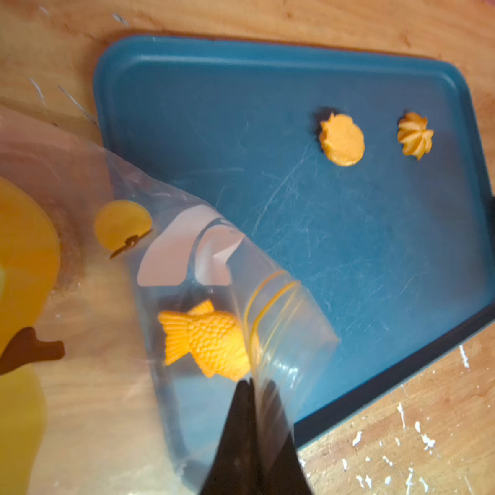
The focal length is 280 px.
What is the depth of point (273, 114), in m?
0.22
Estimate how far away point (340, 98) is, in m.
0.25
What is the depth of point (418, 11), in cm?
32.2
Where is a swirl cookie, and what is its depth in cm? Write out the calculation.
Location: (415, 135)
Edge pixels: (412, 156), (417, 114)
Span in pixels = √((417 - 412)² + (156 - 114)²) = 42 px
True span ≈ 4.0 cm
Distance = focal length × true span / span in pixels = 280 × 4.0 / 42 = 26.7 cm
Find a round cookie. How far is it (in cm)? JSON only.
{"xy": [342, 139], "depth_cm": 22.6}
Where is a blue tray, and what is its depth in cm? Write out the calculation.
Location: (375, 252)
Edge pixels: (238, 40), (441, 356)
Span in pixels = √((441 - 238)² + (356 - 40)²) = 376 px
True span ≈ 31.1 cm
Distance = focal length × true span / span in pixels = 280 × 31.1 / 376 = 23.2 cm
